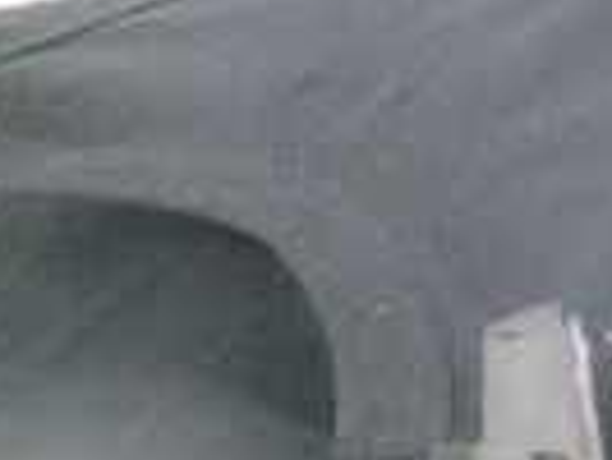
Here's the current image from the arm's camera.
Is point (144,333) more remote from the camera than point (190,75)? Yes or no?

No

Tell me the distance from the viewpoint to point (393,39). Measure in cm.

It's 25.0 centimeters away.

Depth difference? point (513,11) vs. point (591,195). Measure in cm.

Looks like 5.4 centimeters.

